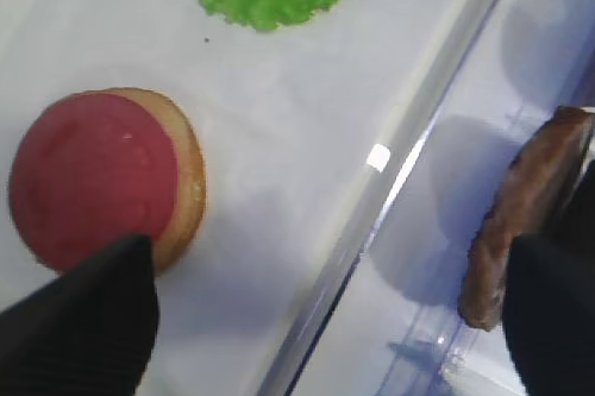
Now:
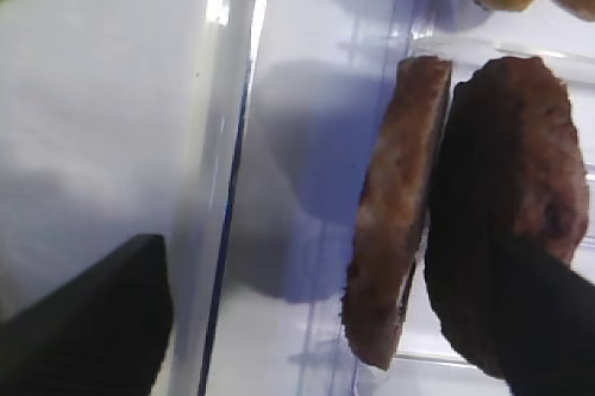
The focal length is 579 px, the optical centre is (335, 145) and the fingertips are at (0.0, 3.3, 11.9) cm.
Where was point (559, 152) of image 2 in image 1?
out of view
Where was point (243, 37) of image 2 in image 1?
[441, 82]
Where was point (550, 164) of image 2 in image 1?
out of view
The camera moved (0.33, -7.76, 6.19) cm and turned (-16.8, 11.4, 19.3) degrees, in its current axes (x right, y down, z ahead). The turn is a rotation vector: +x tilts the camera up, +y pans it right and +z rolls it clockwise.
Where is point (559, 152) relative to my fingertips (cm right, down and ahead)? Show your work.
Match in image 1: out of view, so can't triangulate
Depth by eye ≈ 14.0 cm
Right of the camera = (x - centre x) · depth / focal length = (559 - 335) · 14.0 / 579 = 5.4 cm
Down from the camera = (y - centre y) · depth / focal length = (152 - 145) · 14.0 / 579 = 0.2 cm
From the fingertips = (right, down, depth) - fingertips = (5.4, 0.2, 14.0) - (0.0, 3.3, 11.9) = (5.4, -3.1, 2.1) cm
Between the fingers? no
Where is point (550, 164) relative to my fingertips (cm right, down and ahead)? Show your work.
Match in image 1: out of view, so can't triangulate
Depth by eye ≈ 13.9 cm
Right of the camera = (x - centre x) · depth / focal length = (550 - 335) · 13.9 / 579 = 5.2 cm
Down from the camera = (y - centre y) · depth / focal length = (164 - 145) · 13.9 / 579 = 0.5 cm
From the fingertips = (right, down, depth) - fingertips = (5.2, 0.5, 13.9) - (0.0, 3.3, 11.9) = (5.2, -2.8, 2.0) cm
Between the fingers? no
